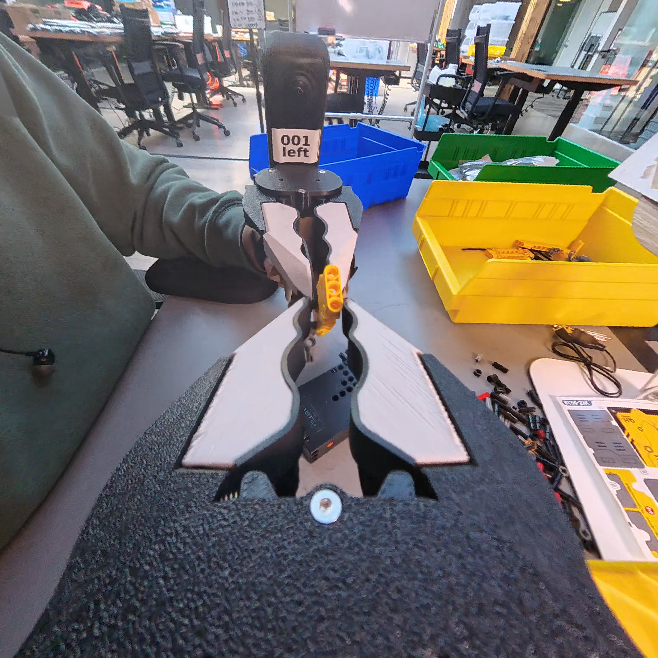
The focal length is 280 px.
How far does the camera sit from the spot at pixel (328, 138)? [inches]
Approx. 24.7 in.
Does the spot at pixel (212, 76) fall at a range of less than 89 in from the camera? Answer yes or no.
No.
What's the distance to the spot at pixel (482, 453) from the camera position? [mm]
Approx. 65 mm.
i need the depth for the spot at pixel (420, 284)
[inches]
Approx. 16.0 in.
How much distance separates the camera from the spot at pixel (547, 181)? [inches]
Approx. 20.0 in.
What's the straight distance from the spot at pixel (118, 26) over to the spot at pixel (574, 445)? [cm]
Approx. 413.2 cm.
